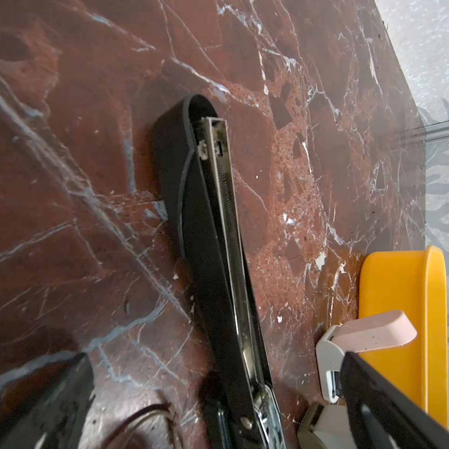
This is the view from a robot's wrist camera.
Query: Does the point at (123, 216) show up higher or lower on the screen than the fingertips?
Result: higher
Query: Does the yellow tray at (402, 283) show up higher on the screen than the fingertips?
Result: yes
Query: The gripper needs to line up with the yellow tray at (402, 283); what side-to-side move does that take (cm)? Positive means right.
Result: 19.7
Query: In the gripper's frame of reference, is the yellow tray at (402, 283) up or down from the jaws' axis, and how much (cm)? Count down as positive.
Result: 8.2
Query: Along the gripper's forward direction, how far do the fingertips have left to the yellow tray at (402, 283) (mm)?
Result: 144
